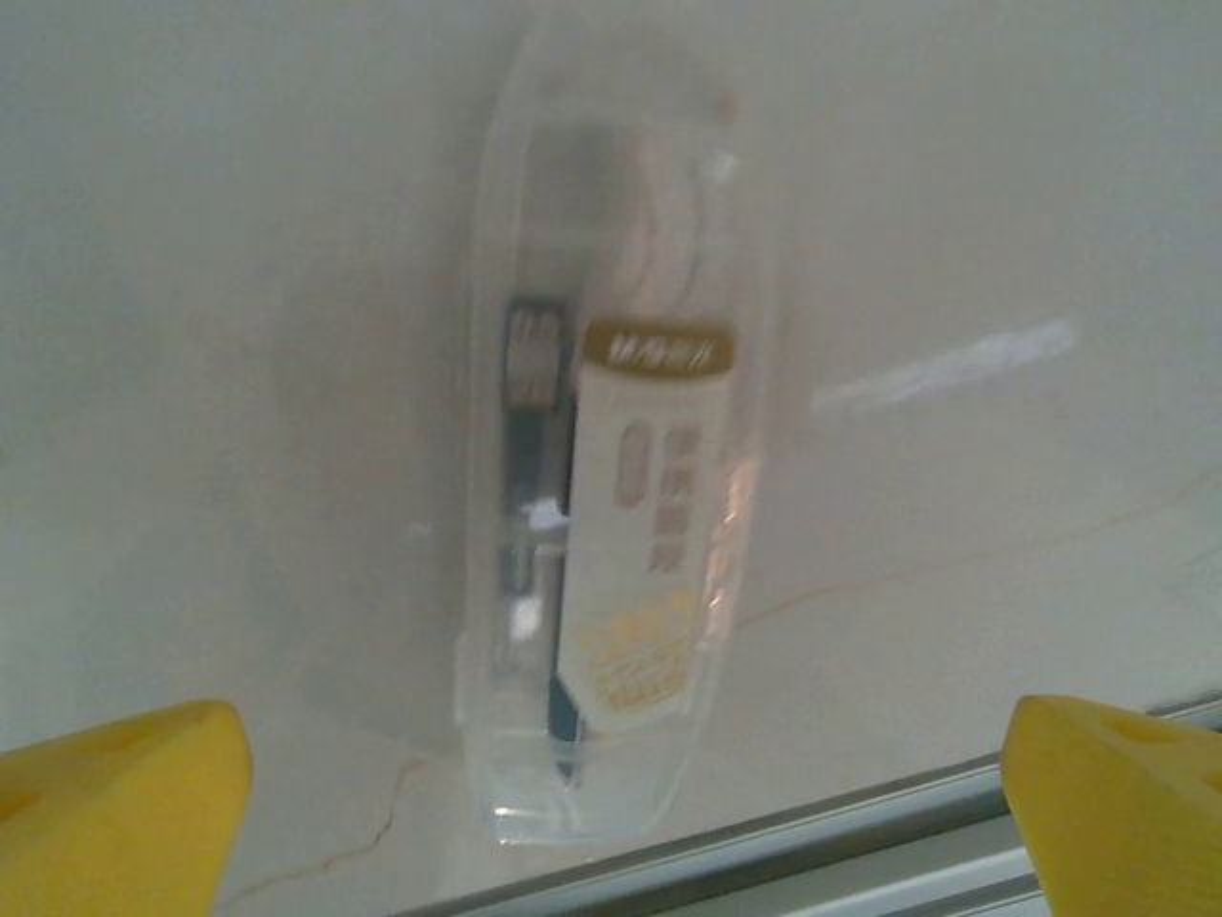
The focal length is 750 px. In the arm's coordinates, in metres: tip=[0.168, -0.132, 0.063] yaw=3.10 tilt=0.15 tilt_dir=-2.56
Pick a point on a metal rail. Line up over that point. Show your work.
Metal rail: pixel (860, 851)
Spot straight below the gripper: (600, 604)
Gap right in the image ≈ 0.061 m
Gap up in the image ≈ -0.085 m
Image right, in the arm's axes = (cos(yaw), sin(yaw)) = (cos(3.10), sin(3.10)) = (-0.999, 0.042)
Image up, in the arm's axes = (-sin(yaw), cos(yaw)) = (-0.042, -0.999)
Move = gap right · image right + gap up · image up = 0.061 · (-0.999, 0.042) + (-0.085) · (-0.042, -0.999) = (-0.057, 0.087) m
New position = tip + move = (0.168, -0.132) + (-0.057, 0.087) = (0.111, -0.045) m
Length of the move = √((-0.057)² + 0.087²) = 0.104 m
Lined up to begin with (within 0.02 m)? 0.104 ≥ 0.02, so no
